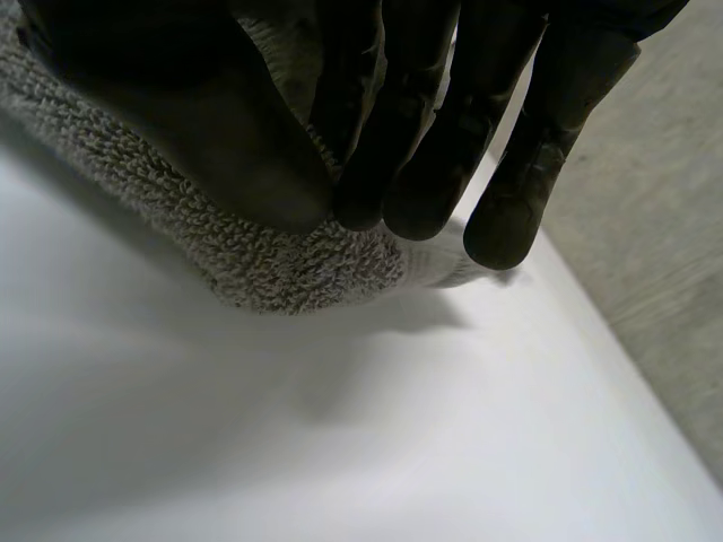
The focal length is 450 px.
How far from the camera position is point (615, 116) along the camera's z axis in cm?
60.1

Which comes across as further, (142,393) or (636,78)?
(636,78)

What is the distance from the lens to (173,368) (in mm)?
133

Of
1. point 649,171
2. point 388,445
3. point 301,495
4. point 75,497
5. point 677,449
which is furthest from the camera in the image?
point 649,171

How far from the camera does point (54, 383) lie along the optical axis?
0.367 feet

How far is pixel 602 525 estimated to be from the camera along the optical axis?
10.08 inches

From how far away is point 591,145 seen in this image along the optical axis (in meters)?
0.617

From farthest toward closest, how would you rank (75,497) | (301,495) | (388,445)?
1. (388,445)
2. (301,495)
3. (75,497)

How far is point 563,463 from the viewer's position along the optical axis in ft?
0.872

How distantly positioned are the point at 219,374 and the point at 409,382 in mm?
93

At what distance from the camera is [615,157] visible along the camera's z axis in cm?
59.0

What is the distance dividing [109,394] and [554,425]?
26.7 cm

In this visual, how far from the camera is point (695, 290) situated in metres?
0.498

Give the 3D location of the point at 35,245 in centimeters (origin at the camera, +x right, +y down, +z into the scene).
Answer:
(-9.3, -0.6, 12.7)

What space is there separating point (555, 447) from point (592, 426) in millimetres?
83

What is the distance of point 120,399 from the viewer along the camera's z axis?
0.390 feet

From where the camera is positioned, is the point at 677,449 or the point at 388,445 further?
the point at 677,449

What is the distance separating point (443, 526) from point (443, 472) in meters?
0.022

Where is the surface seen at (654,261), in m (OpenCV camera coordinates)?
(0.359, -0.007, 0.532)

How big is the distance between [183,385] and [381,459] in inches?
3.16

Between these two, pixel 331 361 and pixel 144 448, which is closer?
pixel 144 448

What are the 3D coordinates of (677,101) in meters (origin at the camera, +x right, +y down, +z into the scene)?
(0.400, -0.208, 0.551)

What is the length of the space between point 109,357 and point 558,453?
10.09 inches
